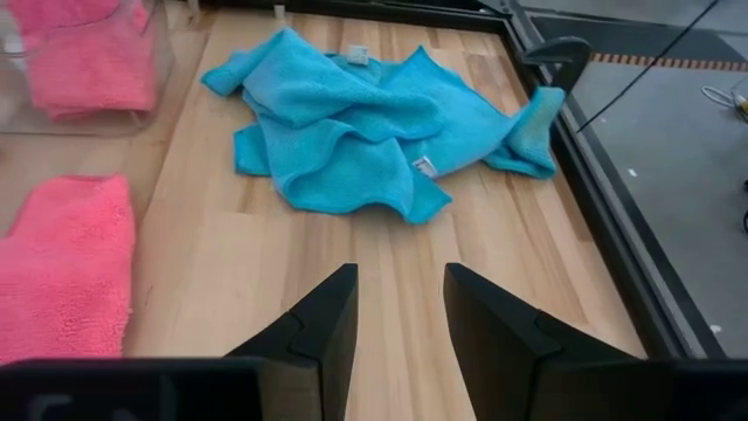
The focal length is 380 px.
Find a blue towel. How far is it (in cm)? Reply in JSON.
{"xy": [364, 123], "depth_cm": 33.4}
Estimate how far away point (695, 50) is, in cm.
239.2
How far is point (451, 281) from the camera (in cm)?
9.9
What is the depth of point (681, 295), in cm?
127.0
